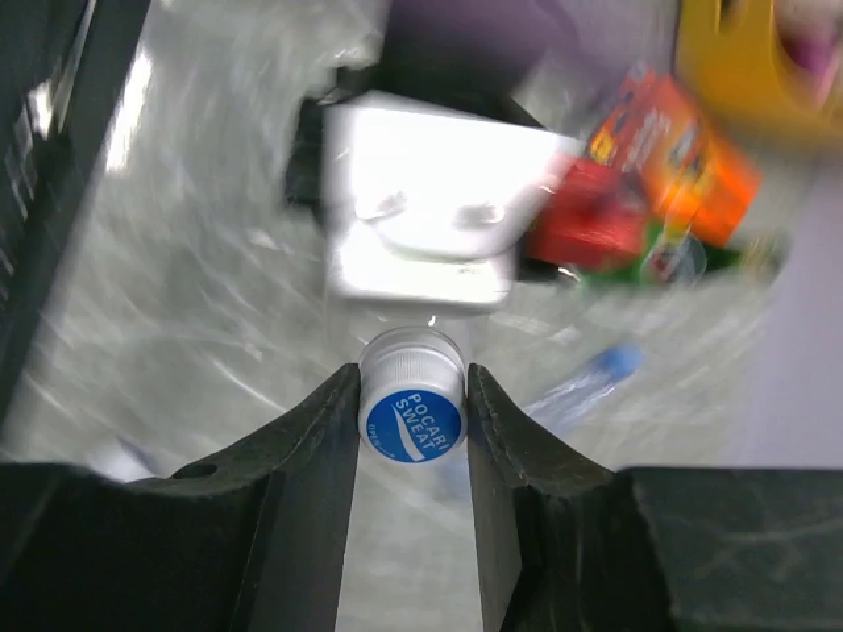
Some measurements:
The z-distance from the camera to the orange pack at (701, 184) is 50.8 cm.
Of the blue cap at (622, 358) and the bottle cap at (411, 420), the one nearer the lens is the bottle cap.
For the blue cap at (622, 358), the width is 3.9 cm.
